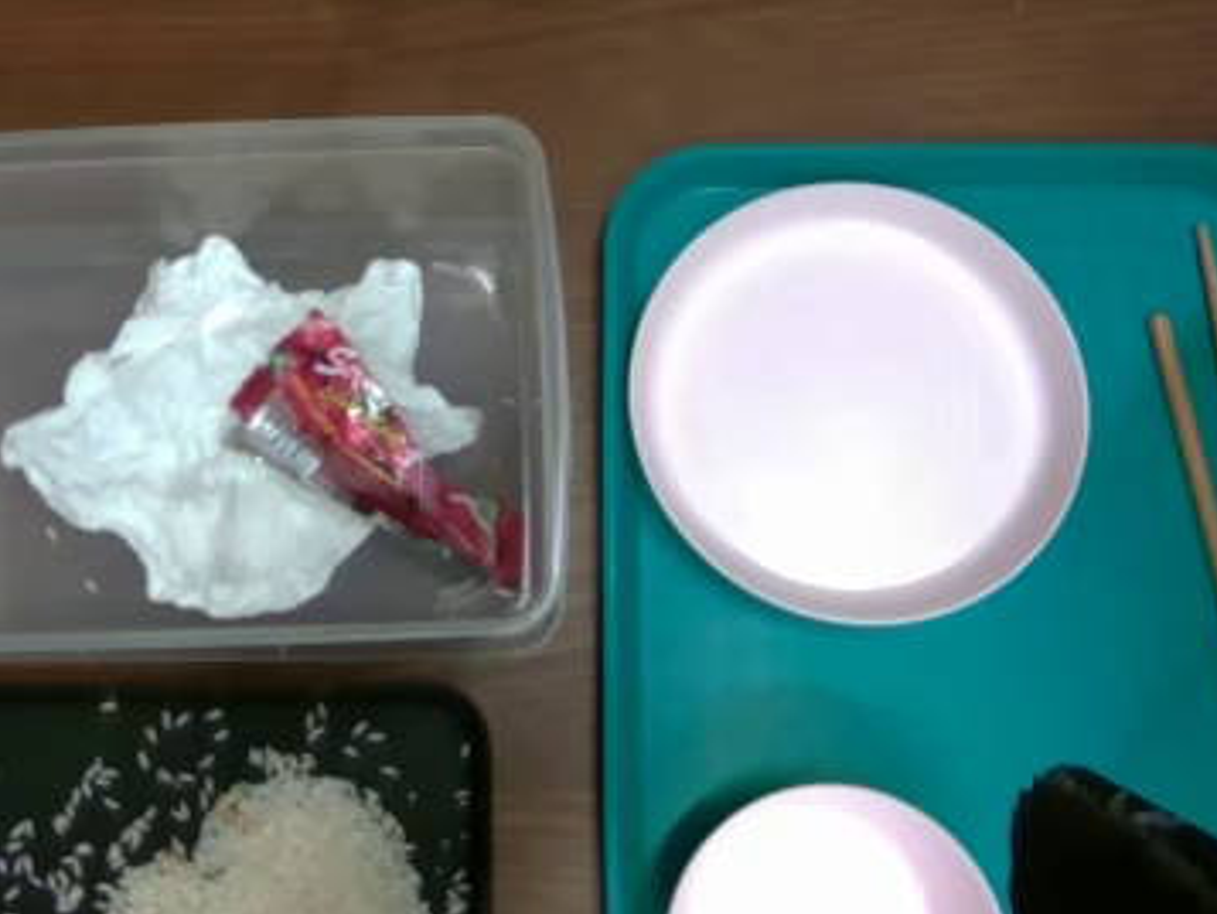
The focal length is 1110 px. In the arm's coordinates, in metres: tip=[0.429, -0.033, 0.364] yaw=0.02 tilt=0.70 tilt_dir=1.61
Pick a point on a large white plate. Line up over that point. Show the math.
Large white plate: pixel (853, 359)
Spot straight below the gripper: (501, 718)
Offset right in the image: about 0.151 m
Offset up in the image: about 0.151 m
Image right, in the arm's axes = (cos(yaw), sin(yaw)) = (cos(0.02), sin(0.02)) = (1.000, 0.020)
Image up, in the arm's axes = (-sin(yaw), cos(yaw)) = (-0.020, 1.000)
Move = offset right * image right + offset up * image up = 0.151 * (1.000, 0.020) + 0.151 * (-0.020, 1.000) = (0.148, 0.154) m
Goal = tip + move = (0.429, -0.033) + (0.148, 0.154) = (0.577, 0.121) m
Length of the move = sqrt(0.148^2 + 0.154^2) = 0.214 m
Lined up before moving (within 0.02 m)? 0.214 >= 0.02, so no
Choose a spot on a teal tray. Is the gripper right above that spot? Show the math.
Teal tray: pixel (1075, 673)
Spot straight below the gripper: (501, 718)
Offset right in the image: about 0.233 m
Offset up in the image: about 0.019 m
Image right, in the arm's axes = (cos(yaw), sin(yaw)) = (cos(0.02), sin(0.02)) = (1.000, 0.020)
Image up, in the arm's axes = (-sin(yaw), cos(yaw)) = (-0.020, 1.000)
Move = offset right * image right + offset up * image up = 0.233 * (1.000, 0.020) + 0.019 * (-0.020, 1.000) = (0.233, 0.024) m
Goal = tip + move = (0.429, -0.033) + (0.233, 0.024) = (0.662, -0.009) m
Length of the move = sqrt(0.233^2 + 0.024^2) = 0.234 m
Lined up (within 0.02 m)? 0.234 >= 0.02, so no
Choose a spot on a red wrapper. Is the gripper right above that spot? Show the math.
Red wrapper: pixel (325, 431)
Spot straight below the gripper: (501, 718)
Offset right in the image: about -0.068 m
Offset up in the image: about 0.107 m
Image right, in the arm's axes = (cos(yaw), sin(yaw)) = (cos(0.02), sin(0.02)) = (1.000, 0.020)
Image up, in the arm's axes = (-sin(yaw), cos(yaw)) = (-0.020, 1.000)
Move = offset right * image right + offset up * image up = -0.068 * (1.000, 0.020) + 0.107 * (-0.020, 1.000) = (-0.070, 0.106) m
Goal = tip + move = (0.429, -0.033) + (-0.070, 0.106) = (0.359, 0.073) m
Length of the move = sqrt((-0.070)^2 + 0.106^2) = 0.127 m
Lined up (within 0.02 m)? 0.127 >= 0.02, so no
